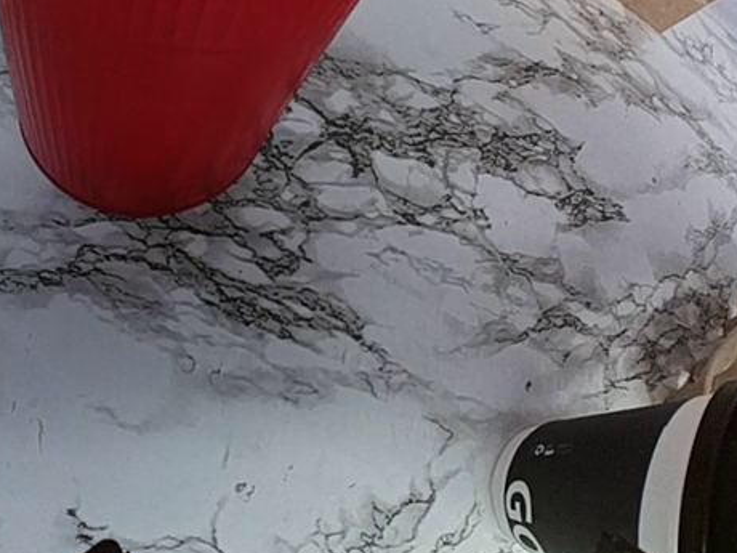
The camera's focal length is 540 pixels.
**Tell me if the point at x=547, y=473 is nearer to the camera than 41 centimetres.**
Yep

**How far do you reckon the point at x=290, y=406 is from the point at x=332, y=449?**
Approx. 24 millimetres

